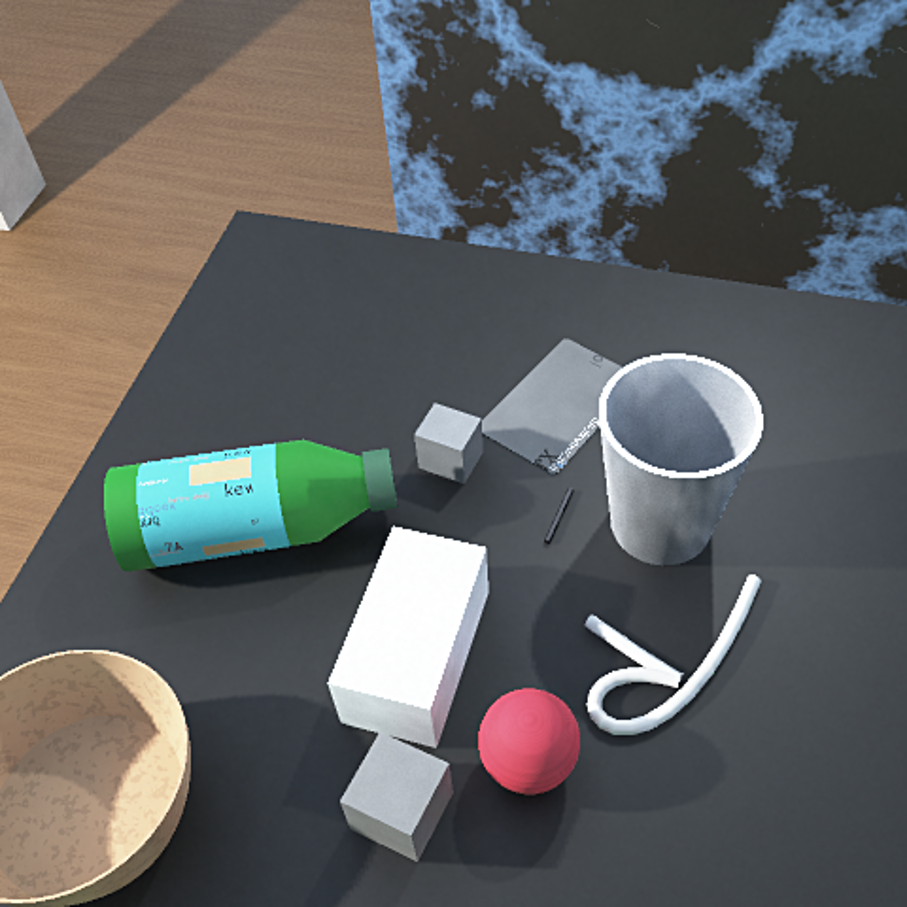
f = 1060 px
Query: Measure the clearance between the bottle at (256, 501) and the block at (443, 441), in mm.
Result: 16
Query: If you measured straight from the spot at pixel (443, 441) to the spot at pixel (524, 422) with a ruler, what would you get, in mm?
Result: 61
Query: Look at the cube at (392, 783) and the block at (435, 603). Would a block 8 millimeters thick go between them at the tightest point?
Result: Yes.
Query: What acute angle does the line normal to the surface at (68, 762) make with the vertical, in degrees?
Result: 0
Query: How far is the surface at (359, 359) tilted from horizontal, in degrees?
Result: 0
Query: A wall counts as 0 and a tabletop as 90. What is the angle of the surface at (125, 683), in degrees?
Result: 15
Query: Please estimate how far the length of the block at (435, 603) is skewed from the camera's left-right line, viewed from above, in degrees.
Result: 73
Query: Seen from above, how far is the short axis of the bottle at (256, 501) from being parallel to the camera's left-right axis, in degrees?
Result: 85
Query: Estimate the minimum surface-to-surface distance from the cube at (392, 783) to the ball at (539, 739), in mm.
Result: 14
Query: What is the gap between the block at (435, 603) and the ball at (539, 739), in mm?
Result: 20
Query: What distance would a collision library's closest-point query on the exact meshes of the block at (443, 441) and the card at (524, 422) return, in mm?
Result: 10
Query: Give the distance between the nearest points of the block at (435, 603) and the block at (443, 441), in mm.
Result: 60
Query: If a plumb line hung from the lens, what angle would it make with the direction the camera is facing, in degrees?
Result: 38
